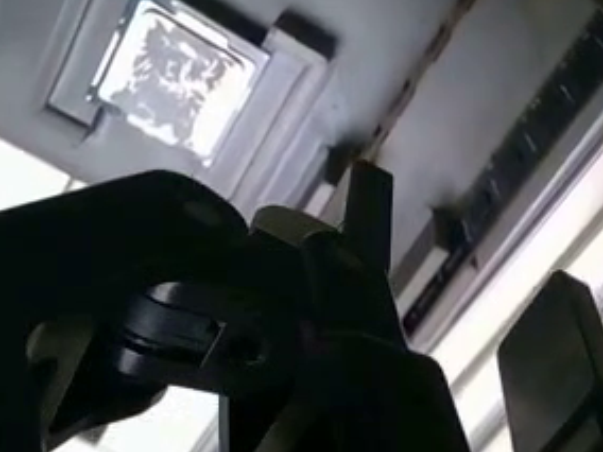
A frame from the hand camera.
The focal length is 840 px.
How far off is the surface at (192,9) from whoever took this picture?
22.5 cm

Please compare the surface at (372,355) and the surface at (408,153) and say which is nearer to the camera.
the surface at (372,355)

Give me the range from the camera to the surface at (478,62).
22.8 cm

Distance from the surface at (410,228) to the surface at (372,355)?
15.9 cm

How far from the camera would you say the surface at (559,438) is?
12.4 cm

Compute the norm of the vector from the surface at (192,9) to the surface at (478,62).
7.6 cm

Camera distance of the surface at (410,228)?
25.0 cm

